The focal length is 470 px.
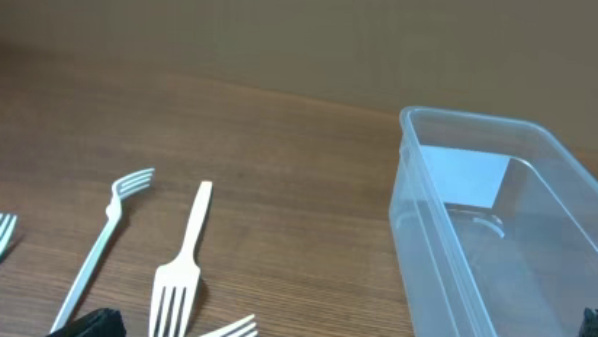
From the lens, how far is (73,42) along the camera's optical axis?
65.0 centimetres

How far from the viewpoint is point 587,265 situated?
0.32 metres

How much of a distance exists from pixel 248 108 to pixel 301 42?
0.11 meters

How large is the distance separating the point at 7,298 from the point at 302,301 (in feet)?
0.59

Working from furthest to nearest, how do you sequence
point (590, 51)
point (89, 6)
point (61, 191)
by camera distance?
1. point (89, 6)
2. point (590, 51)
3. point (61, 191)

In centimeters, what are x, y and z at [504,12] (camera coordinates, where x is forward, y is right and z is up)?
(52.6, 24.1, 18.3)

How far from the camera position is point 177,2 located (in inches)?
23.49

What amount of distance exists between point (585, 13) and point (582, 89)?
0.09 metres

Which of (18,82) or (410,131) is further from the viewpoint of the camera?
(18,82)

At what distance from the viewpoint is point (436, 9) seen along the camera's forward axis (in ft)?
1.77

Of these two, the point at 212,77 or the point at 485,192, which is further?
the point at 212,77

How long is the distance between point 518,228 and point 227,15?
1.376 ft

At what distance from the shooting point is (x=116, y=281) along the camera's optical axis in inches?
12.83

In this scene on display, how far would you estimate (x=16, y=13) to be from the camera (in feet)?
2.11

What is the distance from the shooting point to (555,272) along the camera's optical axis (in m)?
0.36

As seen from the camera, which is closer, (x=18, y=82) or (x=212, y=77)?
(x=18, y=82)

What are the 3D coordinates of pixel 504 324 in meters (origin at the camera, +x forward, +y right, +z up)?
(0.321, 0.147, -0.111)

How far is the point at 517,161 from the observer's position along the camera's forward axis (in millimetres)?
397

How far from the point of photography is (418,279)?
0.30 meters

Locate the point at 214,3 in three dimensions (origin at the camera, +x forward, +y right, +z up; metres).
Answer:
(0.589, -0.102, 0.202)

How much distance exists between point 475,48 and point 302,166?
10.51 inches

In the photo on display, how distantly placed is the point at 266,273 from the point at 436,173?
0.17 metres

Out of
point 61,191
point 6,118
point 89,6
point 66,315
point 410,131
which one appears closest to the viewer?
point 66,315
